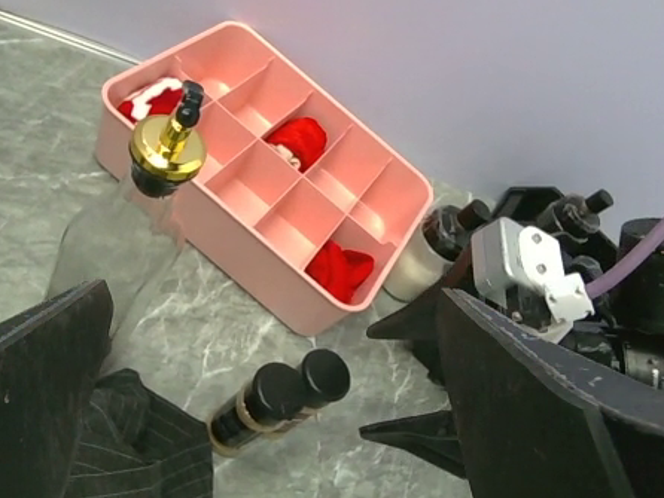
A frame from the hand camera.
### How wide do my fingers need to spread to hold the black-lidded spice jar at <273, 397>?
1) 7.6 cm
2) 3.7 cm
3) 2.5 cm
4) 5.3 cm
2)

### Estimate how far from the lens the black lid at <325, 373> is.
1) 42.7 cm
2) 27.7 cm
1)

